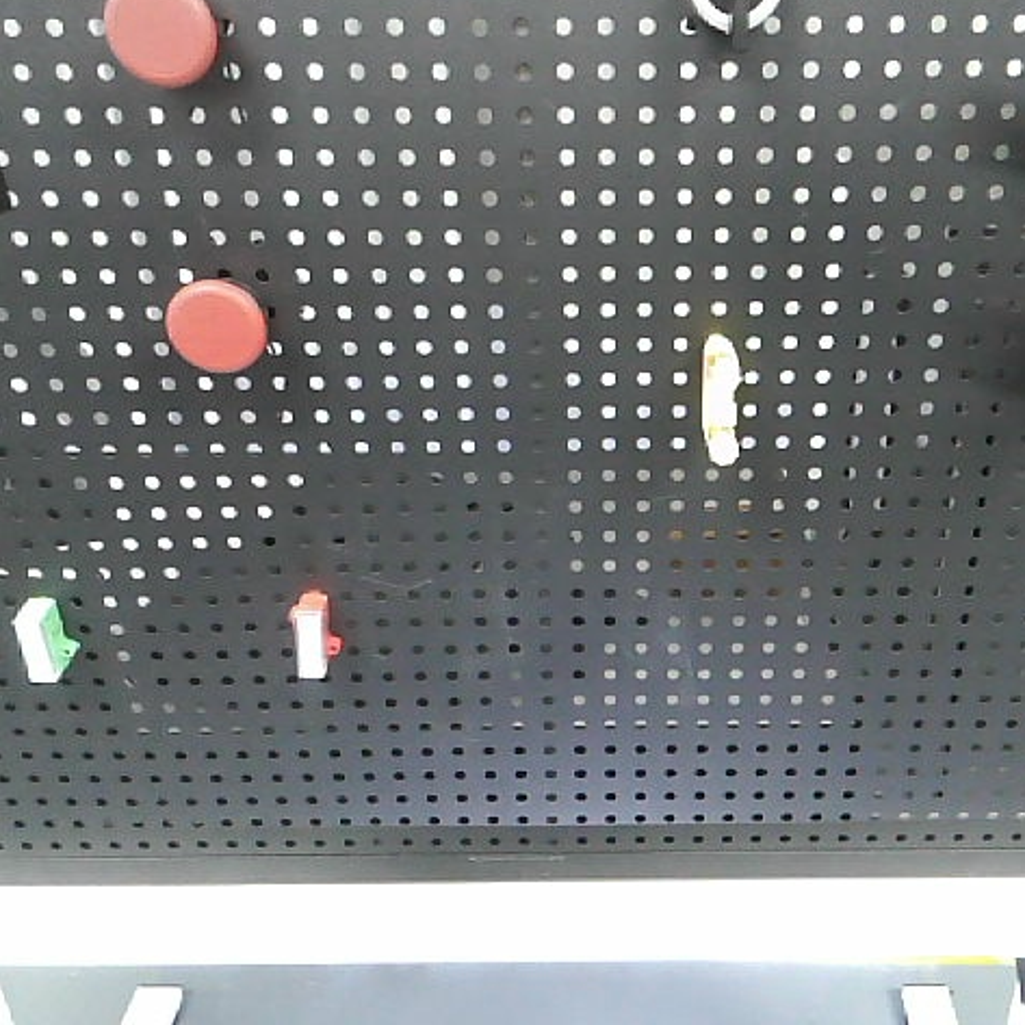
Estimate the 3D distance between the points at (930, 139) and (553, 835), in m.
0.397
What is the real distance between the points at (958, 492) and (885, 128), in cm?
16.9
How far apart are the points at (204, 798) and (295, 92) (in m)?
0.369
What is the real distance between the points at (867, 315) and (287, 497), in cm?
27.2
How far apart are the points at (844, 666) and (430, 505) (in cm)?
21.9
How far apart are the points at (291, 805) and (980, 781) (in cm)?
37.0
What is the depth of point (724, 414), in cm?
43.5
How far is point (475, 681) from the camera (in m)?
0.536
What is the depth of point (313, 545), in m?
0.499
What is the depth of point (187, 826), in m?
0.579
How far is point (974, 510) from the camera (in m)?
0.500
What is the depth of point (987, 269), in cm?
45.2
